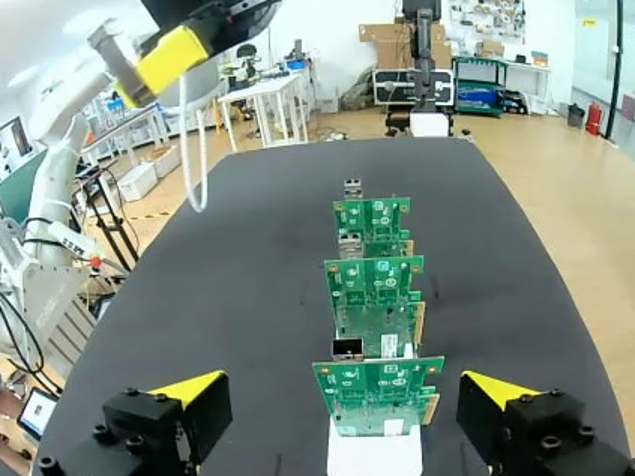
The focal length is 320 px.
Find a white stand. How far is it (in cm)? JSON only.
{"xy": [361, 460], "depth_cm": 23.0}
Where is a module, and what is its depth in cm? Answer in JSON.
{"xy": [383, 397], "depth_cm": 17.6}
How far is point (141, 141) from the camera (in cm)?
402.4
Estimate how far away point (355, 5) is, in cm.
267.5
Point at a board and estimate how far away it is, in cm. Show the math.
Position in the image: (370, 219)
Endpoints: (336, 229), (400, 226)
Apparent span = sqrt((400 - 336)^2 + (229 - 226)^2) = 64 px
Real span: about 5.7 cm
Depth = focal length * real span / apparent span = 320 * 5.7 / 64 = 28.5 cm
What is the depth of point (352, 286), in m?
0.221
